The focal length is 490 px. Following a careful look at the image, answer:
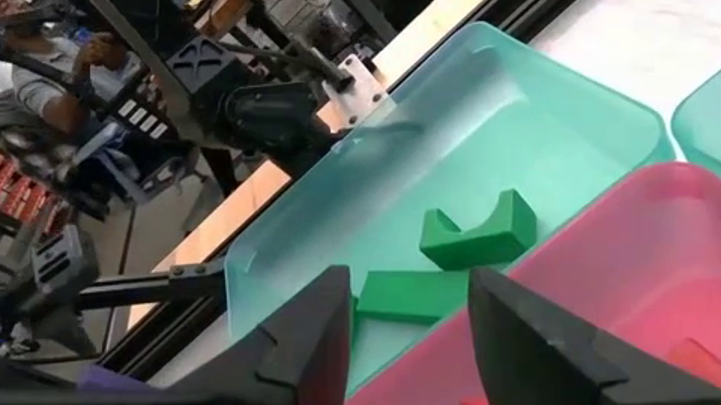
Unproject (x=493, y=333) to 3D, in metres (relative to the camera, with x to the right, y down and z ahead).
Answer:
(0.024, 0.024, 0.089)

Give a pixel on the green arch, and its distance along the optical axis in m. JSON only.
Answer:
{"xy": [479, 233], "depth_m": 0.268}

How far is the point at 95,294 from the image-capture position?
16.48 inches

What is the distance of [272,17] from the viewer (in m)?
3.058

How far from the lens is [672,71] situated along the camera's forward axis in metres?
0.283

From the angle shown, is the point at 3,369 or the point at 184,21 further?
the point at 184,21

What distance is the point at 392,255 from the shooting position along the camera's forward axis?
1.158 feet

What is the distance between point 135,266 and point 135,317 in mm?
2530

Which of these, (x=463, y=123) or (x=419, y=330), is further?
(x=463, y=123)

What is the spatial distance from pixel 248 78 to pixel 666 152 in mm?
288

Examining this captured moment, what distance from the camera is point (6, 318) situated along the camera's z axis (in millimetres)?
324

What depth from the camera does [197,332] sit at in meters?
0.475

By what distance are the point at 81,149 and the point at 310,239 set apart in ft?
5.992

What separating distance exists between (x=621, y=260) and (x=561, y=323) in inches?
6.02

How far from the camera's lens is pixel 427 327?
11.59 inches

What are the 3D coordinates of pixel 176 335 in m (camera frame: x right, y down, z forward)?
(-0.179, 0.129, 0.476)

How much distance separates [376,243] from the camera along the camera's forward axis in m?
0.374
